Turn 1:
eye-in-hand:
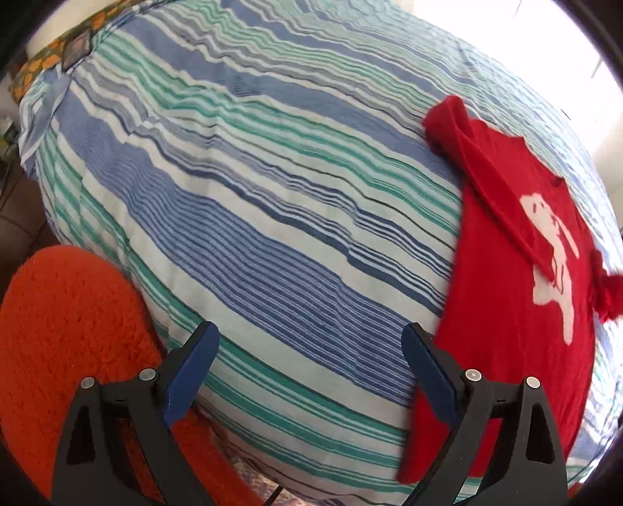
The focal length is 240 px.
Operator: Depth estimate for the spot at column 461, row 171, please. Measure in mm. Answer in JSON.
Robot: {"estimate_mm": 244}
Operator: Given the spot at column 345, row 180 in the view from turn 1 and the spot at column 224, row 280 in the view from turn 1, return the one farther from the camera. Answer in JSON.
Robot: {"estimate": "spot at column 345, row 180 in the view from turn 1"}
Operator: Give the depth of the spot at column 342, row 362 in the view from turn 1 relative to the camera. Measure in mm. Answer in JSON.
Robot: {"estimate_mm": 152}
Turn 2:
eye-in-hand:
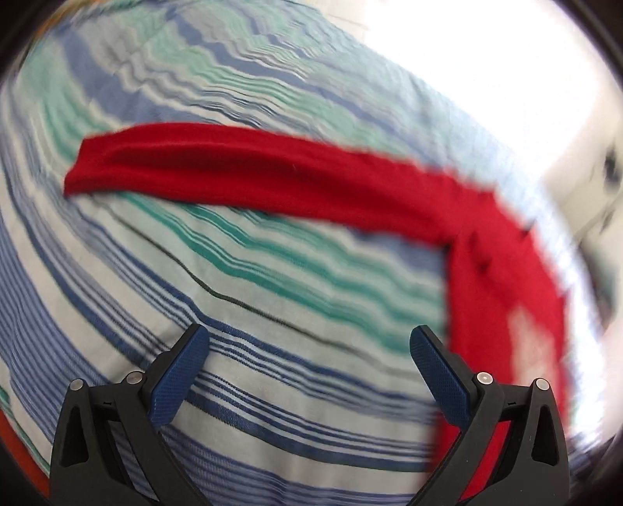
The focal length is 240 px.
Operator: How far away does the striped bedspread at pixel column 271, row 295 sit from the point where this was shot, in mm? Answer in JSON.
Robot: {"estimate_mm": 127}
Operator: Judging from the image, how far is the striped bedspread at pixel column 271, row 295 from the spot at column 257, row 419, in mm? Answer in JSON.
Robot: {"estimate_mm": 65}
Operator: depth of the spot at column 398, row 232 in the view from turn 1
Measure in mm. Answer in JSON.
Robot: {"estimate_mm": 200}
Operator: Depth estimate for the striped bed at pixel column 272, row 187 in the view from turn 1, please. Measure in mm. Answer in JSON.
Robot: {"estimate_mm": 206}
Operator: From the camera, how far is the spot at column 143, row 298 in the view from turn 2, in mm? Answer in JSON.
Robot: {"estimate_mm": 101}
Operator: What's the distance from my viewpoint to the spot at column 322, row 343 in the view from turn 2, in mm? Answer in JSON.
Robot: {"estimate_mm": 121}
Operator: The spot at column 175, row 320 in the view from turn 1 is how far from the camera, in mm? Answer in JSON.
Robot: {"estimate_mm": 148}
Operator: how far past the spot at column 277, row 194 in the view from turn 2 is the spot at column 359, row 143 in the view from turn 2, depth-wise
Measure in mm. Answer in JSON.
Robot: {"estimate_mm": 86}
